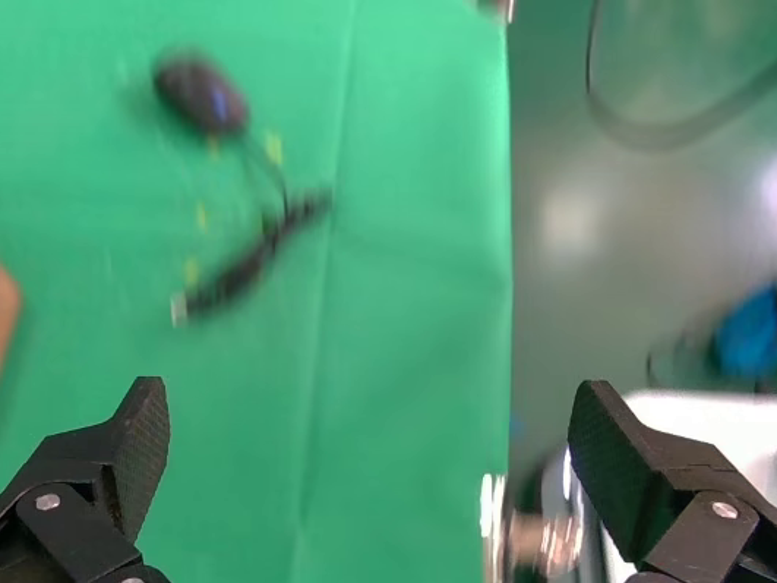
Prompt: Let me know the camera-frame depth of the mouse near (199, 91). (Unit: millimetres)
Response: 581 millimetres

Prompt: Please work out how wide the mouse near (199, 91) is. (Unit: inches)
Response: 2.3 inches

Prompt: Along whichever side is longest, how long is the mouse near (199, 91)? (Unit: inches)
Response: 3.6 inches

